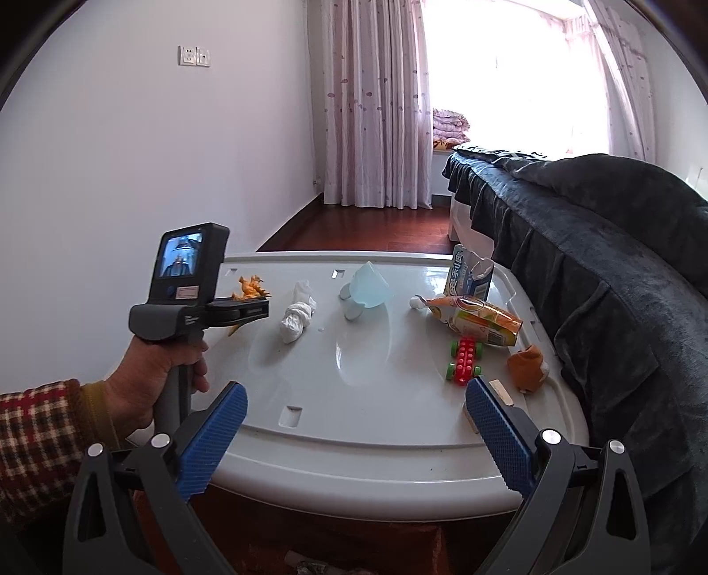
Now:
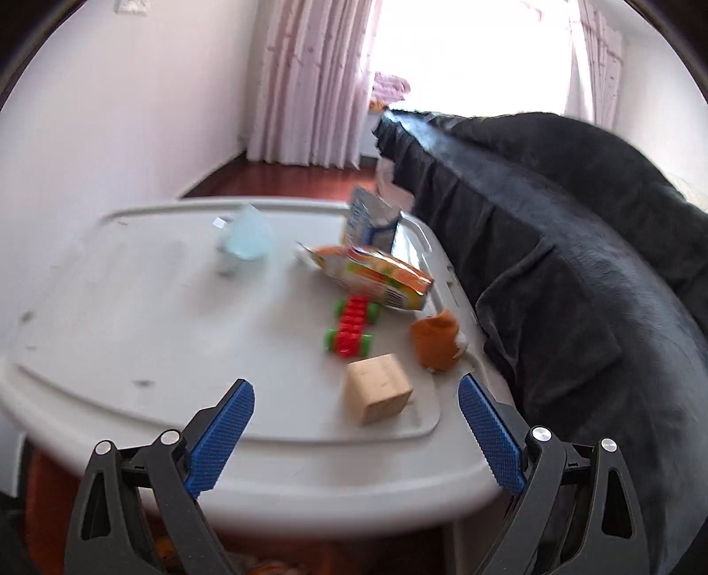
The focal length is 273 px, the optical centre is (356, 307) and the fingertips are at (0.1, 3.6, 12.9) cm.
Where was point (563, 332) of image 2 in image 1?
[618, 356]
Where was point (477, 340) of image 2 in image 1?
[556, 367]
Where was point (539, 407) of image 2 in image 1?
[602, 416]
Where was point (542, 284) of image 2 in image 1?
[603, 319]
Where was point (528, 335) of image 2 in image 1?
[594, 361]
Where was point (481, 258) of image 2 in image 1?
[556, 300]
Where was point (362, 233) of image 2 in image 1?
[463, 284]
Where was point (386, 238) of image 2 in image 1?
[483, 288]
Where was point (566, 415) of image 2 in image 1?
[622, 419]
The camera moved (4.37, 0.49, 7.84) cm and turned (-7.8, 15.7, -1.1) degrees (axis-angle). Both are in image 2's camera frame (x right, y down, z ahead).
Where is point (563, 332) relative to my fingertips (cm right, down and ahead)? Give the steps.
Match in image 1: (618, 356)
Lens distortion: too large to triangulate
Depth by eye ≈ 17.9 cm
Right of the camera ≈ 17.3 cm
Down from the camera ≈ 2.1 cm
From the fingertips = (right, down, depth) − fingertips = (17.3, 2.1, 17.9) − (0.1, 3.6, 12.9) = (17.2, -1.5, 5.0) cm
Between the fingers? no
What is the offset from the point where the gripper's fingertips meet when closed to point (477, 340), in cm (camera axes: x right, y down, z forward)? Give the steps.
Match in image 1: (556, 367)
Lens distortion: too large to triangulate
Depth by eye ≈ 26.1 cm
Right of the camera ≈ 12.5 cm
Down from the camera ≈ 3.5 cm
From the fingertips = (right, down, depth) − fingertips = (12.5, 3.5, 26.1) − (0.1, 3.6, 12.9) = (12.4, -0.1, 13.2) cm
Between the fingers? no
